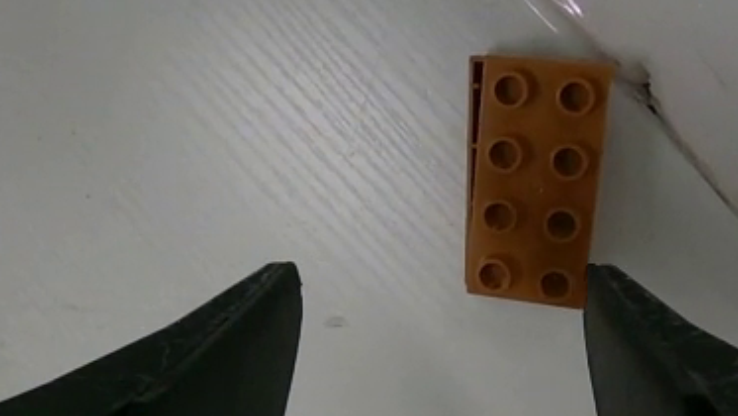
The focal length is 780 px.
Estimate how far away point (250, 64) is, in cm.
23.0
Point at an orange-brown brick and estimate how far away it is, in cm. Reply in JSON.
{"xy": [537, 107], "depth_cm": 19.0}
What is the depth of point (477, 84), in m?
0.201
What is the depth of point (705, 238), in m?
0.211
